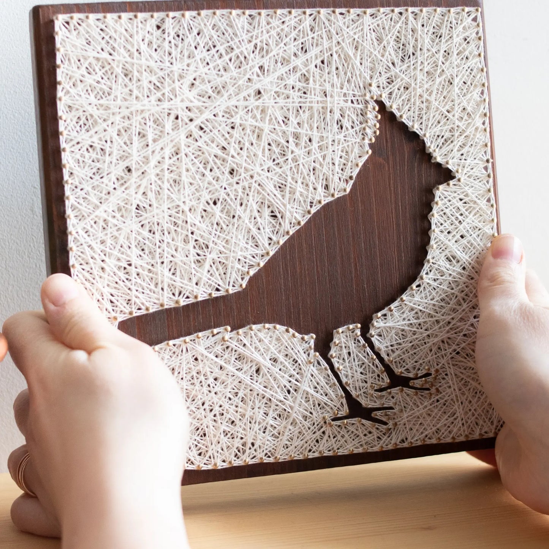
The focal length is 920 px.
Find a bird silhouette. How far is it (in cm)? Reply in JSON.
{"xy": [333, 261], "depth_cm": 43.6}
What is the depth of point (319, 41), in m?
0.428
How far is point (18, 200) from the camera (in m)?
0.510
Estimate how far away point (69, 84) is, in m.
0.407
